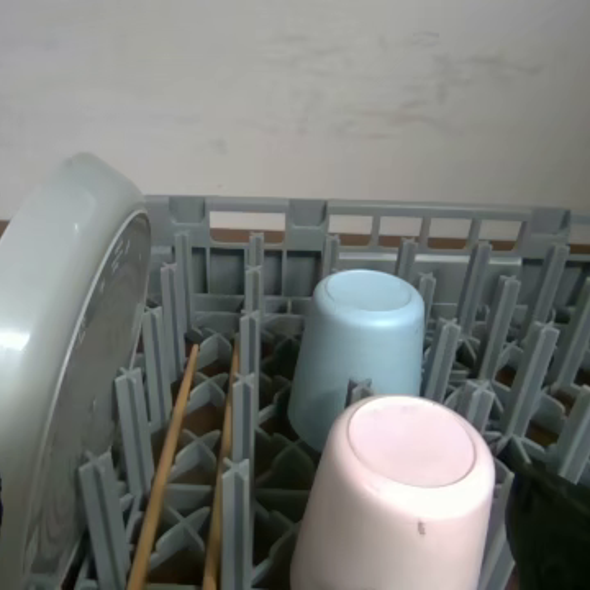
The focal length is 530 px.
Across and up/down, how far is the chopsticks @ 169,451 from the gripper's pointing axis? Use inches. left by 1.8 in / down by 5.2 in
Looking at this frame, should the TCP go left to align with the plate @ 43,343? yes
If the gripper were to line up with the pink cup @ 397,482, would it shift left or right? right
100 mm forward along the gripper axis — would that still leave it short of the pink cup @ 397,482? no
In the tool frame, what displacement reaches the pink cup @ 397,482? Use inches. right by 1.8 in / down by 2.2 in / forward by 2.3 in
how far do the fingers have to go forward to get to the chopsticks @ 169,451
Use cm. 16.1 cm
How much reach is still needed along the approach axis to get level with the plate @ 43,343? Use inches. 1.5 in
